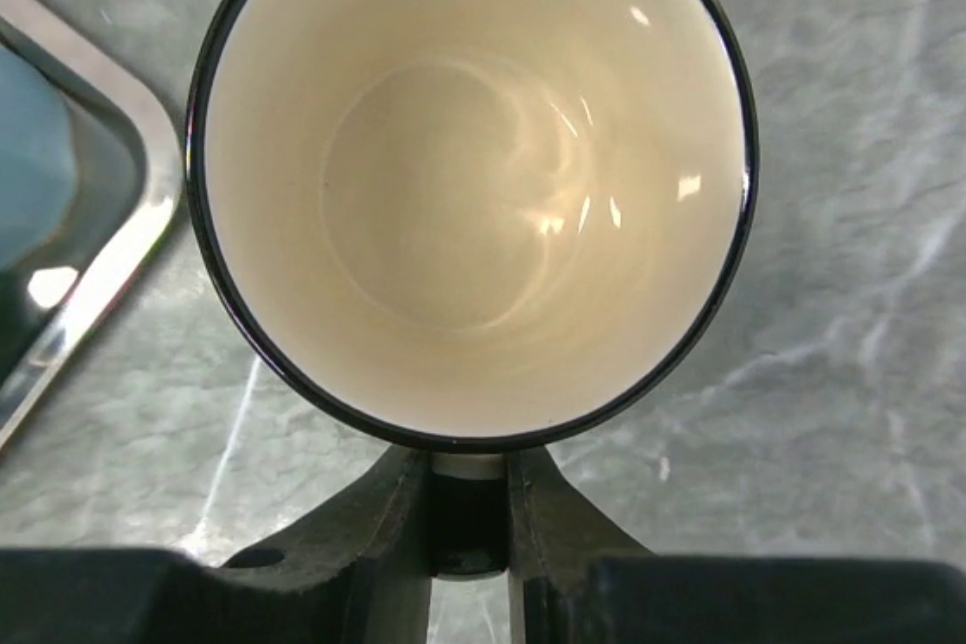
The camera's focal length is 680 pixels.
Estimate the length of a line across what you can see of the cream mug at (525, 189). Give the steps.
True size: about 8.0 cm
Edge pixels: (208, 189), (742, 189)
Size in pixels = 742 - 208 = 534 px
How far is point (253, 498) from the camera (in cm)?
25.1
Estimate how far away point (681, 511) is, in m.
0.26
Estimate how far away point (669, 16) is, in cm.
10.1
